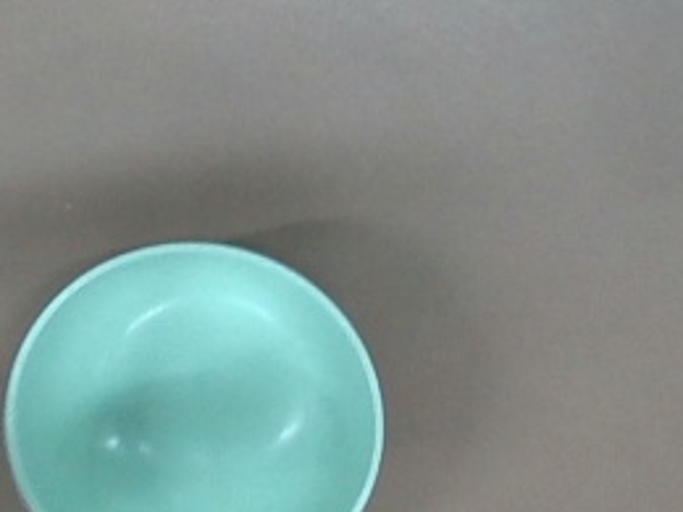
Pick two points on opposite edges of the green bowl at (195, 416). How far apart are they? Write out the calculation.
Actual span ≈ 13.6 cm
Opposite edges: (6, 424), (382, 424)
Span in pixels = 382 - 6 = 376 px
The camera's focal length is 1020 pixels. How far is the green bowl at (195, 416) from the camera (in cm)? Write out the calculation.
Depth = focal length * actual span / span in pixels = 1020 * 13.6 / 376 = 36.9 cm
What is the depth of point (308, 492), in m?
0.392
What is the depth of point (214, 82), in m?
0.388
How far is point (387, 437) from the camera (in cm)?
41.2
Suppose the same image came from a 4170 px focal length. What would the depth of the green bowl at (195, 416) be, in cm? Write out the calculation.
Depth = focal length * actual span / span in pixels = 4170 * 13.6 / 376 = 150.8 cm
